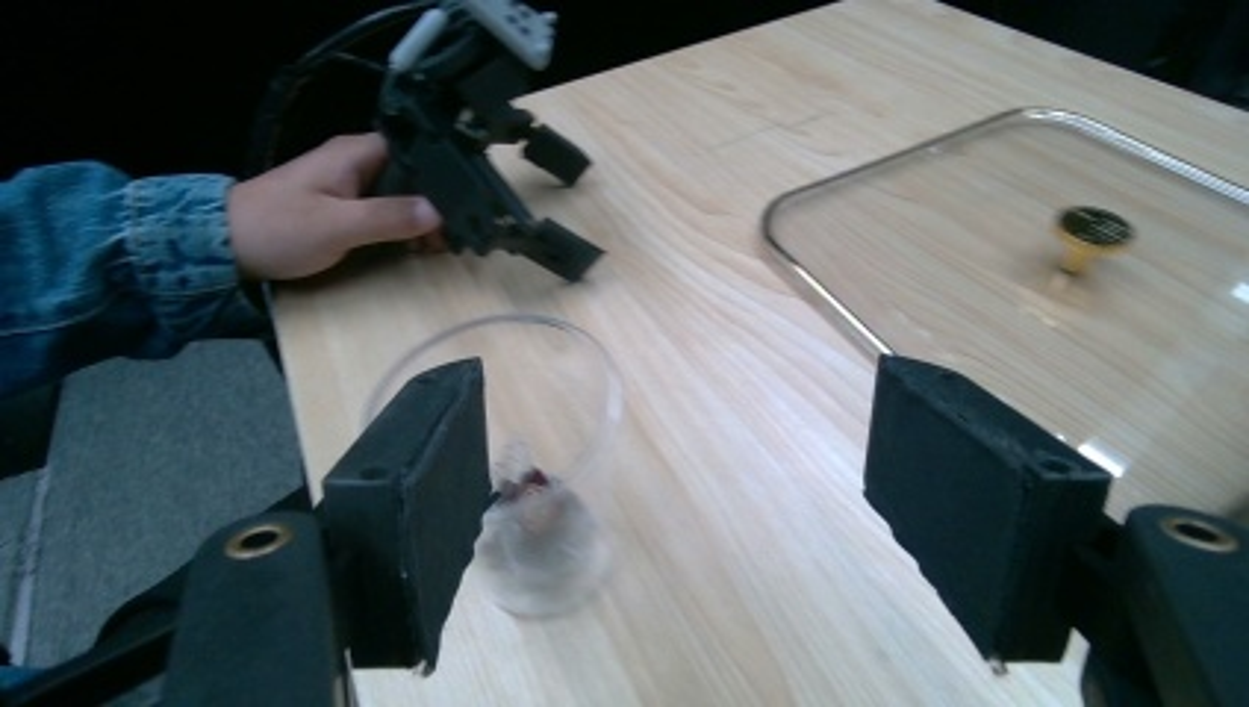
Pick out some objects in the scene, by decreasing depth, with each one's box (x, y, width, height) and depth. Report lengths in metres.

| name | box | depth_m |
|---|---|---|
| clear tray | [763, 109, 486, 404] | 0.345 |
| small gold cylinder | [1055, 206, 79, 68] | 0.304 |

